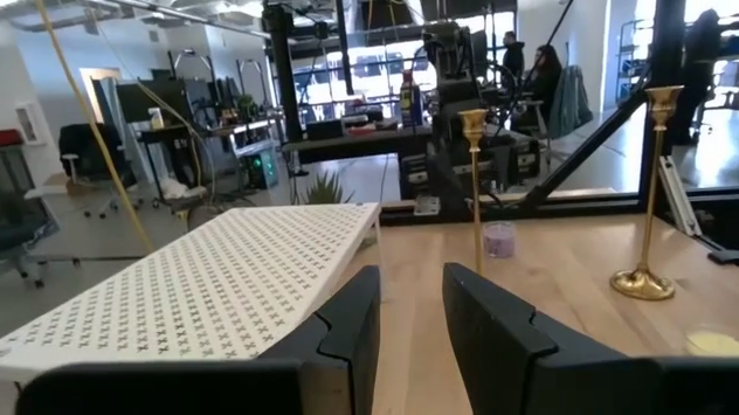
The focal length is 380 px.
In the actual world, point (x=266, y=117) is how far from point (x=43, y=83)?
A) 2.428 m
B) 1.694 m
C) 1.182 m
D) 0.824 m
A)
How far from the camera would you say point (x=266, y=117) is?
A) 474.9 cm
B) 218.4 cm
A)
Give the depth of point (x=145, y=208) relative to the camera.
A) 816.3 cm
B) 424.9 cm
B)
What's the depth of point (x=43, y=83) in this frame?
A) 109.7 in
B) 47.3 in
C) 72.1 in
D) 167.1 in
D)
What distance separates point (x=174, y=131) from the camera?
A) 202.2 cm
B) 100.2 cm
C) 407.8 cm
C)
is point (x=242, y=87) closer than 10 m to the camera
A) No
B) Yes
B)
